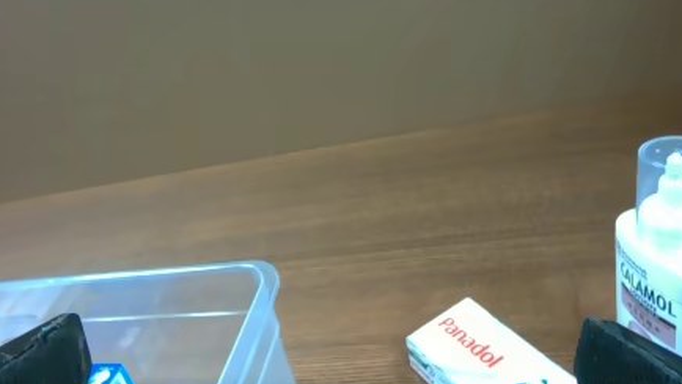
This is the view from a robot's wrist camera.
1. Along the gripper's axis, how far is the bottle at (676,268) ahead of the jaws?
Approximately 102 millimetres
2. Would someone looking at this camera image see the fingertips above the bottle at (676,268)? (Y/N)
N
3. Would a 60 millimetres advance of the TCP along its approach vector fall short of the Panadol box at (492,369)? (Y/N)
Y
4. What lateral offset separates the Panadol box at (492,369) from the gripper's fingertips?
76 millimetres right
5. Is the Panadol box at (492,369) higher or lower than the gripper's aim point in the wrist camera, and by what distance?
141 millimetres down
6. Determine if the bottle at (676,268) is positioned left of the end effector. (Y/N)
N
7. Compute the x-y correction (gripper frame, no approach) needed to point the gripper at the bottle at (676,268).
138 millimetres right / 60 millimetres down
